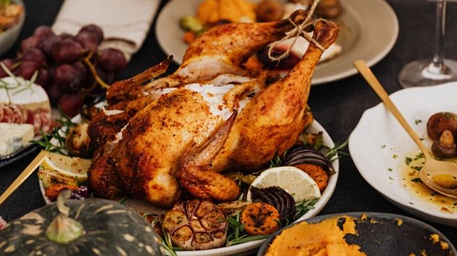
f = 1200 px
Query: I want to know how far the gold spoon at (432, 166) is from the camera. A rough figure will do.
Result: It's roughly 113 cm from the lens.
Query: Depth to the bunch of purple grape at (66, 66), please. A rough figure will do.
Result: Looks like 127 cm.
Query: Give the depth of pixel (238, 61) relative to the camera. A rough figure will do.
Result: Maybe 119 cm.
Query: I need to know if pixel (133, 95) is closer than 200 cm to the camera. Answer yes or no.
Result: Yes.
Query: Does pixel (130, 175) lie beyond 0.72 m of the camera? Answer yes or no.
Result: Yes.
